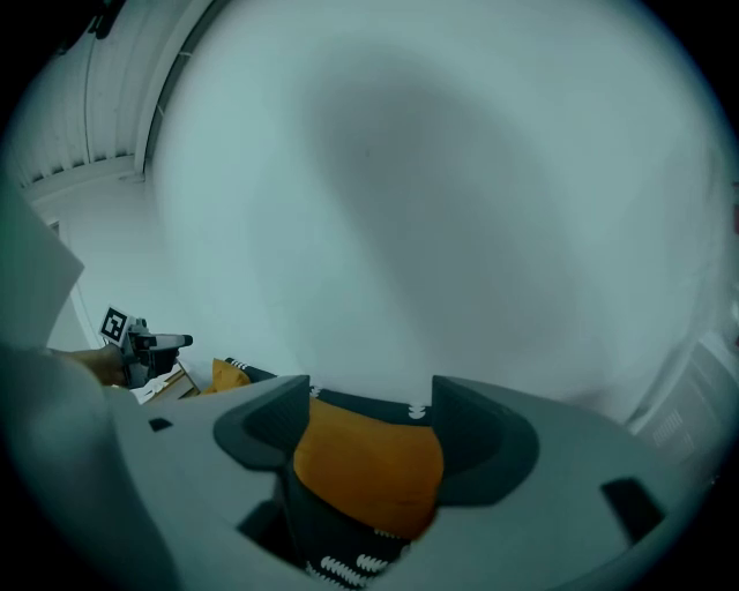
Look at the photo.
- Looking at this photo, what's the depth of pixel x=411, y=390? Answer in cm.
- Roughly 42.5cm.
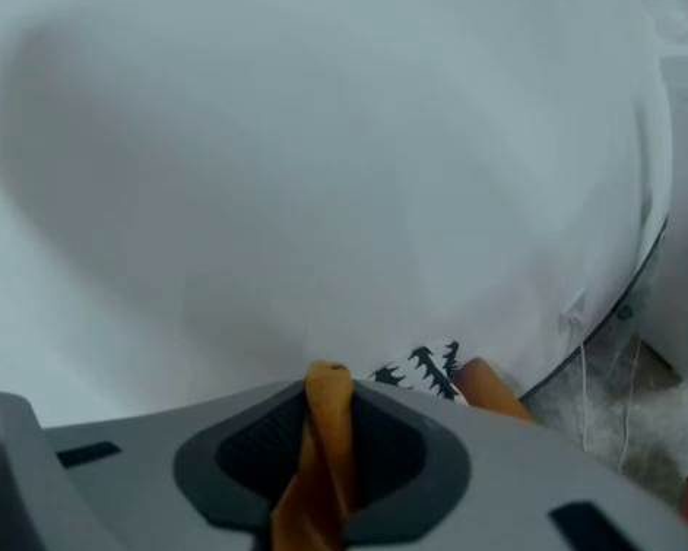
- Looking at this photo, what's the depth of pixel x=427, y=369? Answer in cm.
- Roughly 29.0cm.
